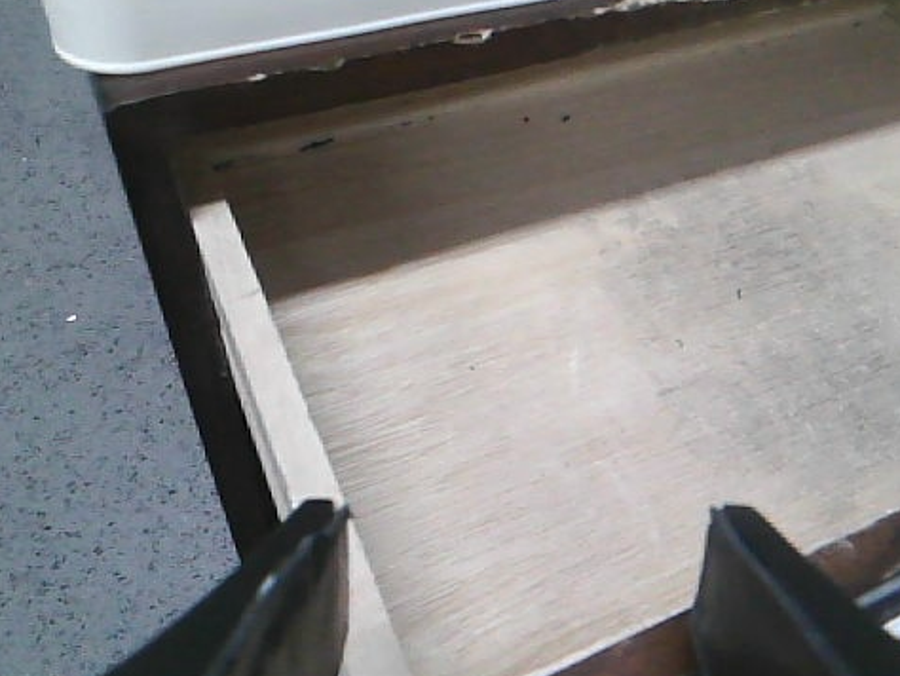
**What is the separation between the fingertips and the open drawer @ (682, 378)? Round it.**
Around 16 cm, I'd say.

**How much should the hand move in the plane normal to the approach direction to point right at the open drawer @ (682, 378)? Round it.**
Shift 5 cm right and 4 cm down.

